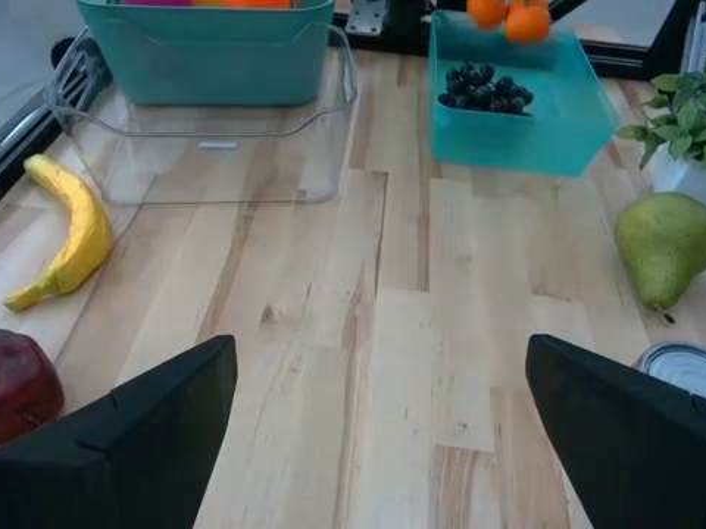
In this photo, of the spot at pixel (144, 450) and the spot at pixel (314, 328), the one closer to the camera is the spot at pixel (144, 450).
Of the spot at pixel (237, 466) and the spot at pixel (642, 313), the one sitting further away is the spot at pixel (642, 313).
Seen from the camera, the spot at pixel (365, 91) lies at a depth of 615 millimeters.
